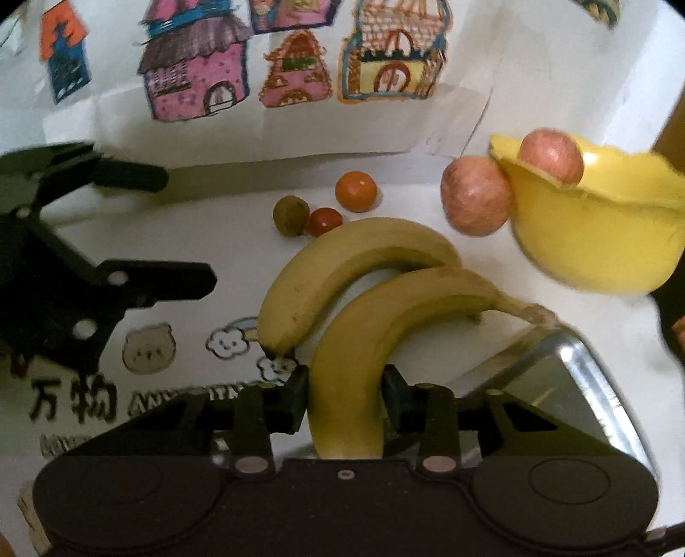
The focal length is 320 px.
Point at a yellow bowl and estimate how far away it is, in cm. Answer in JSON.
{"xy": [610, 232], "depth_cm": 14.7}
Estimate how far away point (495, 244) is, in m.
0.261
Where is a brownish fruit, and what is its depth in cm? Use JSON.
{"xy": [476, 194], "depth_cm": 22.3}
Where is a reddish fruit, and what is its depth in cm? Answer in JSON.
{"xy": [324, 219], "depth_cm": 22.3}
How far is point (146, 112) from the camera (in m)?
0.167
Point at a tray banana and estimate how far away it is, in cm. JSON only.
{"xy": [362, 246], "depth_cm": 18.5}
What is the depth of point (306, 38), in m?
0.156
